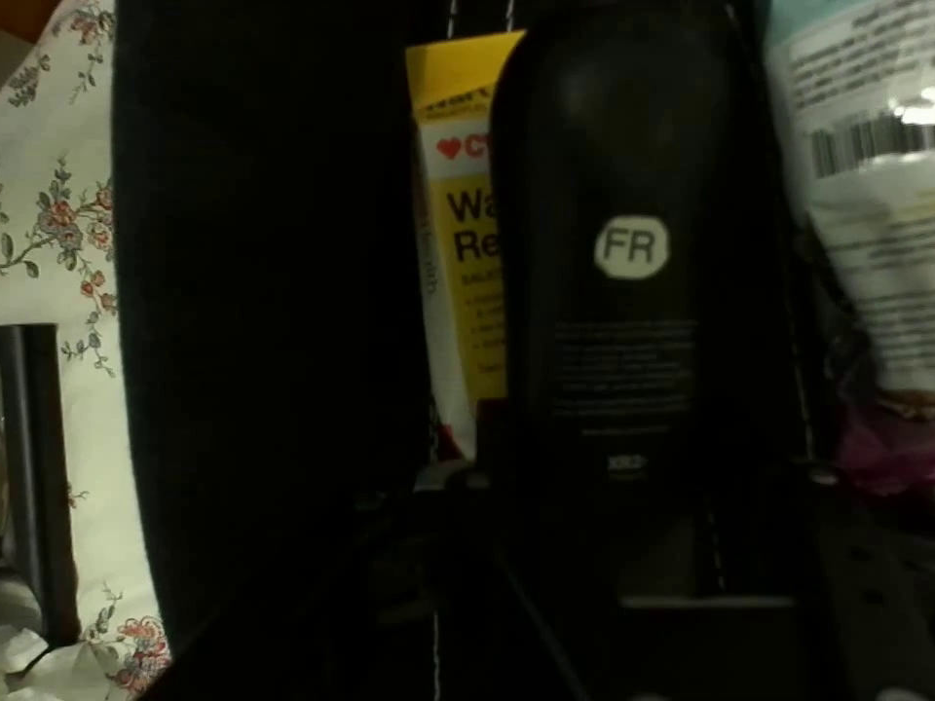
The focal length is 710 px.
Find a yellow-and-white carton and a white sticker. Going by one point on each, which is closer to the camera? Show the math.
Yellow-and-white carton: at (460, 262), depth: about 16.2 cm
White sticker: at (632, 247), depth: about 13.4 cm
Compare the depths: 13.4 < 16.2
Closer to the camera: white sticker
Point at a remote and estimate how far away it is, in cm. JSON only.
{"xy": [623, 332], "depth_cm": 13.8}
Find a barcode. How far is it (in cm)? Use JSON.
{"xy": [886, 134], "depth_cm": 12.4}
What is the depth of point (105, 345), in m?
0.306
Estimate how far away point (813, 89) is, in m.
0.130
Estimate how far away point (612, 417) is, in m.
0.142
